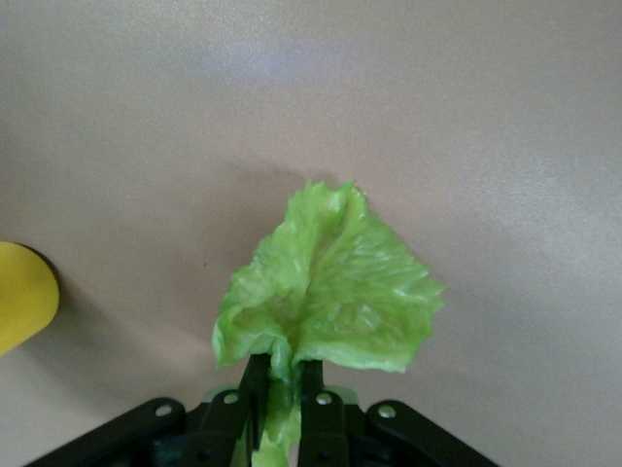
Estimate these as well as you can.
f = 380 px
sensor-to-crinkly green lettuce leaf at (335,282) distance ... 150 millimetres.
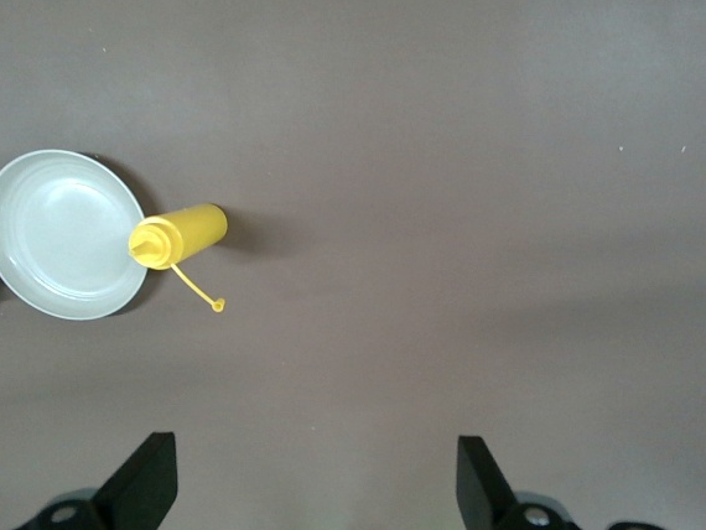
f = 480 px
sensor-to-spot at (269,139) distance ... 531 millimetres.
